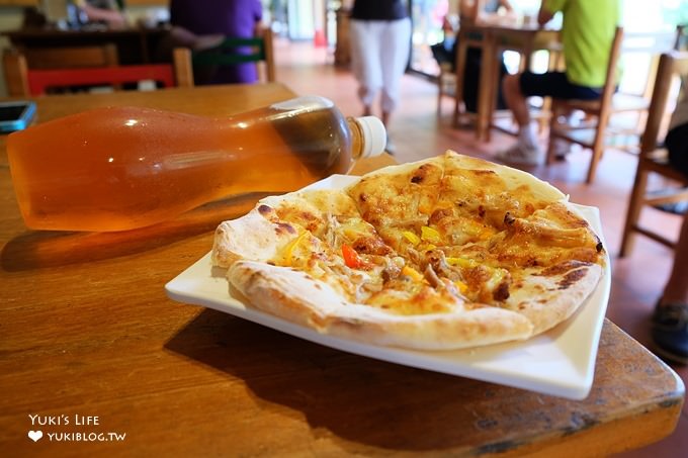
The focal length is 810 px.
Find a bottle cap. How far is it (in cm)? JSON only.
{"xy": [372, 135], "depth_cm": 65.5}
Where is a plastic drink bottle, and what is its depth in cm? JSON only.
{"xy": [177, 160], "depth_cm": 58.6}
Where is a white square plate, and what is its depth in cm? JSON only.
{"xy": [481, 363], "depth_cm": 39.9}
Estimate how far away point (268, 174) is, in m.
0.64
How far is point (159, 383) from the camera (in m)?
0.44
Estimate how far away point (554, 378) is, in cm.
39.0
